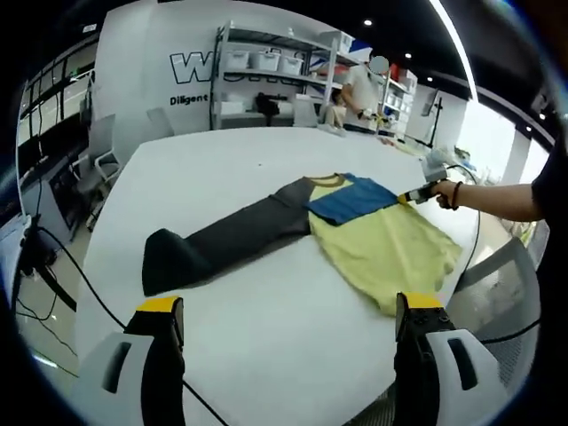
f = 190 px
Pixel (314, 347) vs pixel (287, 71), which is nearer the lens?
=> Pixel (314, 347).
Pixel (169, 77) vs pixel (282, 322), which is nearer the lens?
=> Pixel (282, 322).
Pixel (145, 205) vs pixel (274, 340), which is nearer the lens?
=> Pixel (274, 340).
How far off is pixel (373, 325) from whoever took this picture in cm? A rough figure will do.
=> Approx. 20 centimeters.
